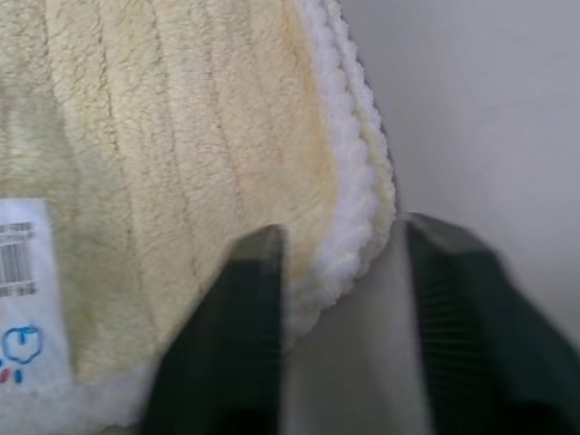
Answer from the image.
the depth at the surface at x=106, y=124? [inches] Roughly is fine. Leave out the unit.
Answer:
4
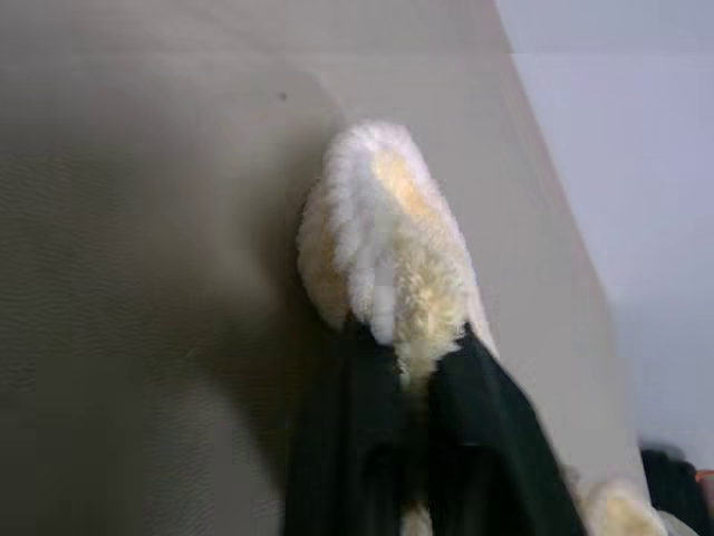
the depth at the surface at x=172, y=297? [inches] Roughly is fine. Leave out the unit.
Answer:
3
